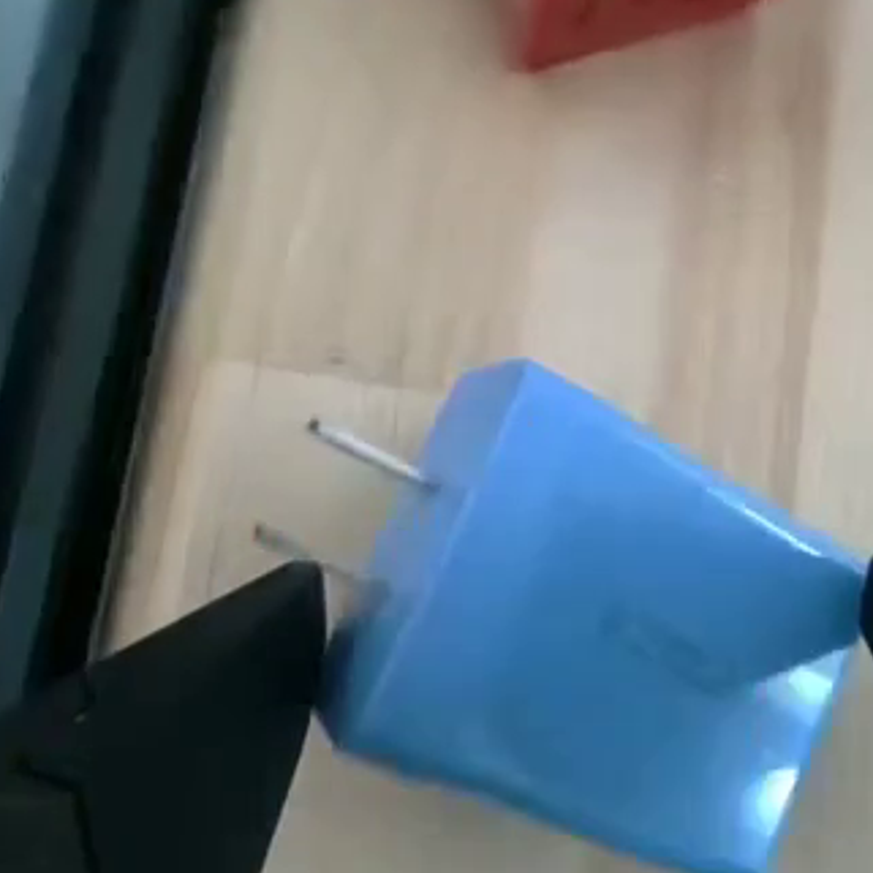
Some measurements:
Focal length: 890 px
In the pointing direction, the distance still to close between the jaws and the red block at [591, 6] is five centimetres.
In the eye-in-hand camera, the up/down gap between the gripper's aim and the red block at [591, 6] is seven centimetres up.
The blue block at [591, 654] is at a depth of ten centimetres.
